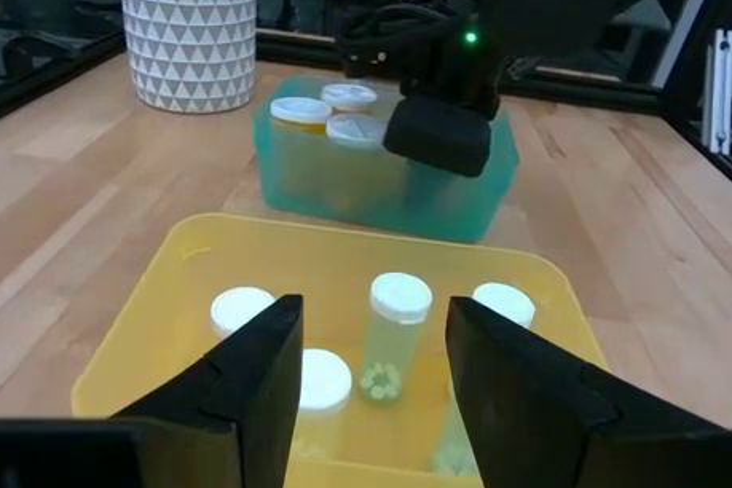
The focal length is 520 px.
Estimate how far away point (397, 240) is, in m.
0.256
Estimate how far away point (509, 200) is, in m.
0.447
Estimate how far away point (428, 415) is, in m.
0.253
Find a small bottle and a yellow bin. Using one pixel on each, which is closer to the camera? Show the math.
Small bottle: pixel (401, 294), depth ≈ 22.6 cm
Yellow bin: pixel (224, 251), depth ≈ 26.3 cm
Comparison: 22.6 < 26.3
Closer: small bottle
